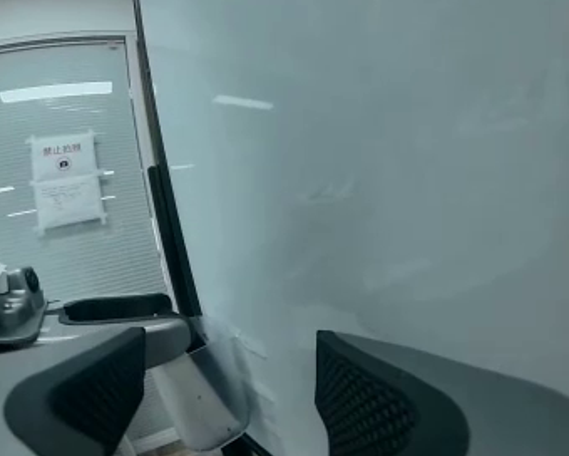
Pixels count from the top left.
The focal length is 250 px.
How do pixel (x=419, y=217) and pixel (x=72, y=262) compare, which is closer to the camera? Pixel (x=419, y=217).
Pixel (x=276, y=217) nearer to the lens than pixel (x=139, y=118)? Yep.
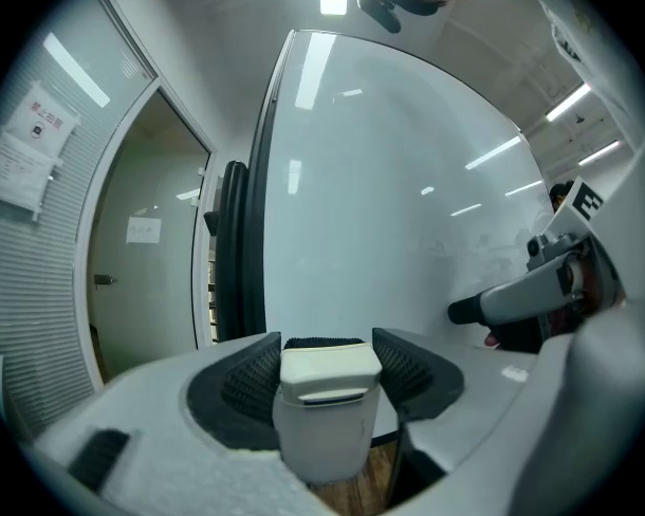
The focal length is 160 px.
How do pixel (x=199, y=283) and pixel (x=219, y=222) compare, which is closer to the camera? Pixel (x=219, y=222).
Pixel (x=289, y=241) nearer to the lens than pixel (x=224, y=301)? Nope.
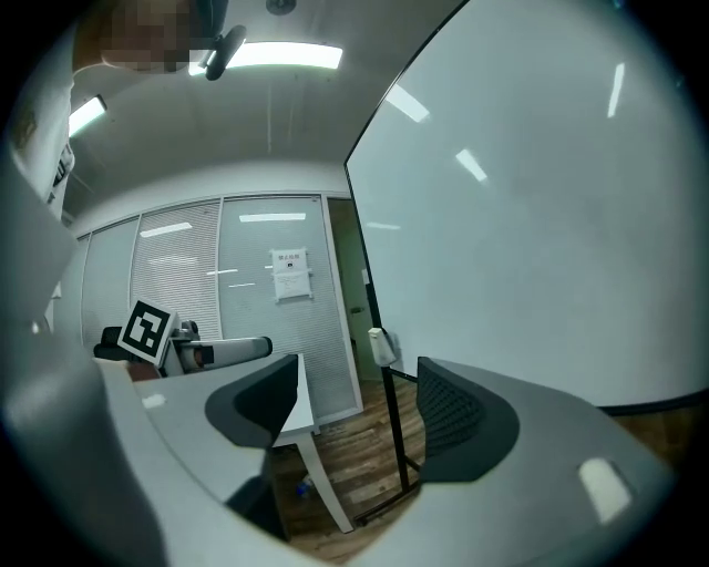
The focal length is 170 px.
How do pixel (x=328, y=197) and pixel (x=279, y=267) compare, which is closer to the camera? Pixel (x=279, y=267).
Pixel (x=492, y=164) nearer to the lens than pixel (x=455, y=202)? Yep.
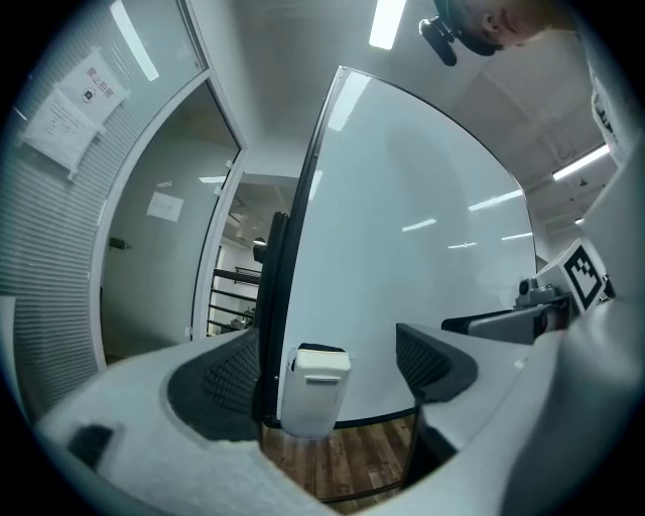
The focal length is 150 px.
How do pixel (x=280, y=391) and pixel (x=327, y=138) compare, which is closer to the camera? Pixel (x=280, y=391).
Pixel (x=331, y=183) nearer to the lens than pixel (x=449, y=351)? Nope.
